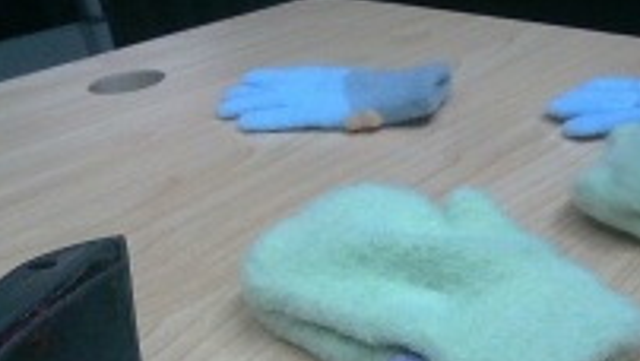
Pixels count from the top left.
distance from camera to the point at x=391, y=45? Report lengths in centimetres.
Roughly 50.0 centimetres.
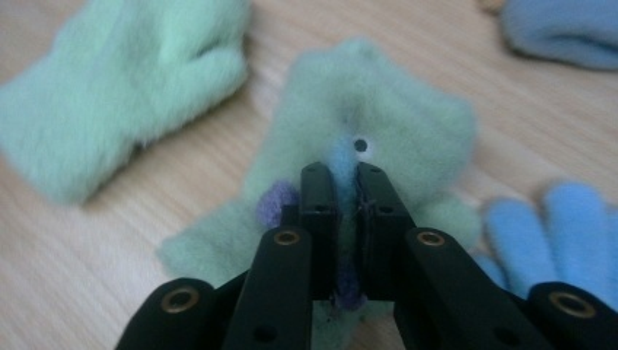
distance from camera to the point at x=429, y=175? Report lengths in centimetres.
Roughly 9.6 centimetres.
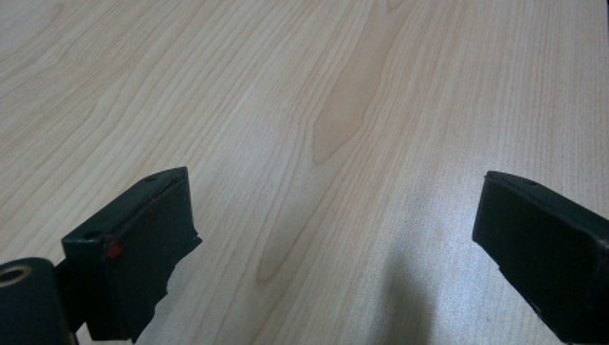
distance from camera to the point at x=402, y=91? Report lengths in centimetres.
Roughly 17.0 centimetres.
